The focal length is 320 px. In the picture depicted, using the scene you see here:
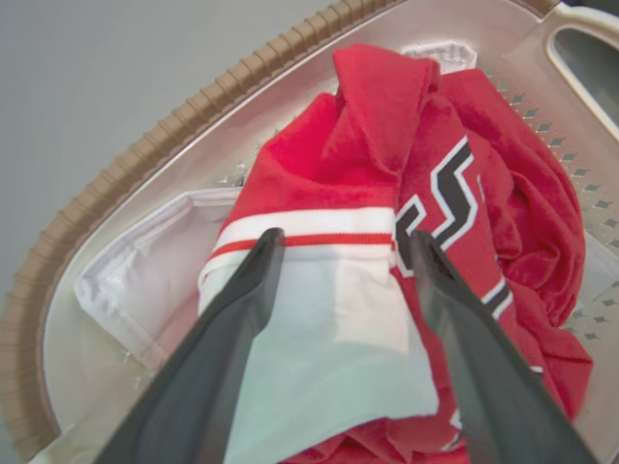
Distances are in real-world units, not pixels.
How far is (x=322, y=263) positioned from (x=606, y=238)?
0.20 meters

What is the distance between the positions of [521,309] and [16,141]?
363 millimetres

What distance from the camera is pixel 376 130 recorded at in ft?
0.40

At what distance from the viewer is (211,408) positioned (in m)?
0.06

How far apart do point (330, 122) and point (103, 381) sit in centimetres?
15.1

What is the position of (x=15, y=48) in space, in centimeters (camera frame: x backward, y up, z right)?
(-28.2, 16.0, -25.6)

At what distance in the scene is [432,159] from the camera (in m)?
0.13

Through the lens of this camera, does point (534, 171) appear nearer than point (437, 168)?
No

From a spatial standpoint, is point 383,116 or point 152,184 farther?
point 152,184

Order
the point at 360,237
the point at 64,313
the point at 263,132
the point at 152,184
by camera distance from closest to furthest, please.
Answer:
the point at 360,237 → the point at 64,313 → the point at 152,184 → the point at 263,132

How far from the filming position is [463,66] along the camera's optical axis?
198 mm

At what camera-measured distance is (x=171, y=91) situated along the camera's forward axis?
24.5cm

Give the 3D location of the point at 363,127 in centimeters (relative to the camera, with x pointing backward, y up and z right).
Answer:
(-12.1, 4.0, 2.1)

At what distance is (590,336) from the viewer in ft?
0.53

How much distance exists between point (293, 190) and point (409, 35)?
144 millimetres

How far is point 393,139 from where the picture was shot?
0.400ft

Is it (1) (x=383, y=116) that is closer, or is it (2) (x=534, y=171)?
(1) (x=383, y=116)

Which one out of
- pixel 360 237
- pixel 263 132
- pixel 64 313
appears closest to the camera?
pixel 360 237

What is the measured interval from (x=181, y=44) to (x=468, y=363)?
11.26 inches

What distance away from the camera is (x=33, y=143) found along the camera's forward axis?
0.818 feet

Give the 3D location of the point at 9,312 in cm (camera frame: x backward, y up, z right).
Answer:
(-11.9, -3.0, -11.1)

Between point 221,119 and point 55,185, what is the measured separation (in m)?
0.16

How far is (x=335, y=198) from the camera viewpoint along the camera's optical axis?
0.391 feet
